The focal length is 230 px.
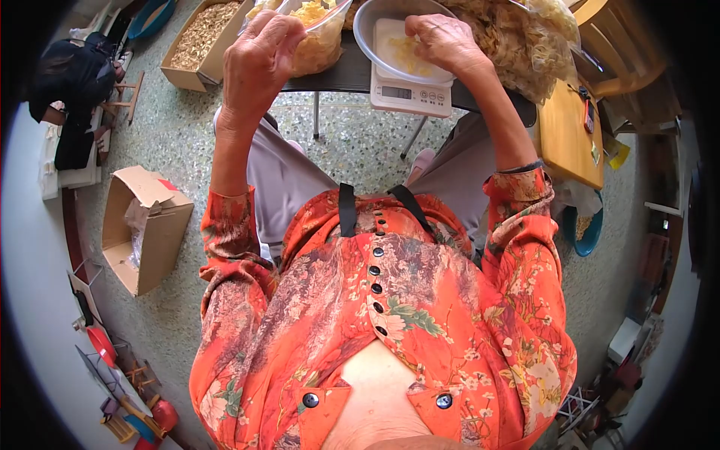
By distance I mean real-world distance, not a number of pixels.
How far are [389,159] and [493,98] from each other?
0.663 meters

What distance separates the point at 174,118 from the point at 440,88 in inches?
45.87

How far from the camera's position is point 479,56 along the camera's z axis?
0.188 meters

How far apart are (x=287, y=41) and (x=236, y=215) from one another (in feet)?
0.715

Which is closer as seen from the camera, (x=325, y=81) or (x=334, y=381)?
(x=334, y=381)

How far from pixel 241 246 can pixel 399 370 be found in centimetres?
26.6

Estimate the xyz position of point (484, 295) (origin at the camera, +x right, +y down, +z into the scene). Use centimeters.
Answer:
(15.1, 8.9, 23.3)

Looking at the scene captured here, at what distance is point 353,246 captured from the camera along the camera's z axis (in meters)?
0.292

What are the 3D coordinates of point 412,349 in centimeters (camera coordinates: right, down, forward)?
(4.5, 10.5, 16.2)

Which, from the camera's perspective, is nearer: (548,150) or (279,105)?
(548,150)

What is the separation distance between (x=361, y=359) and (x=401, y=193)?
37.5 centimetres

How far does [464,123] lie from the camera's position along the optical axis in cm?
46.0

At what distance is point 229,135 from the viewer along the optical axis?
206mm

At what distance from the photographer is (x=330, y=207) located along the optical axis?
1.483ft

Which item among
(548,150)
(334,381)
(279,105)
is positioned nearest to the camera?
(334,381)

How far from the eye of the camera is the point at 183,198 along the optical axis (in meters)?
0.793

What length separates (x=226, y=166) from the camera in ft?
0.738

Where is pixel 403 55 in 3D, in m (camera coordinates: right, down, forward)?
(0.072, -0.255, 0.287)

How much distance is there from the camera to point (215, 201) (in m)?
0.250

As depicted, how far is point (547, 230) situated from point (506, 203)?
81 millimetres

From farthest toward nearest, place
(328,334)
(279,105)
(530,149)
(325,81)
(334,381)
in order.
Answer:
(279,105), (325,81), (530,149), (328,334), (334,381)

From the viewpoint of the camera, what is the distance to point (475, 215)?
1.416 ft

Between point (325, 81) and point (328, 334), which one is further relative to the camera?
point (325, 81)
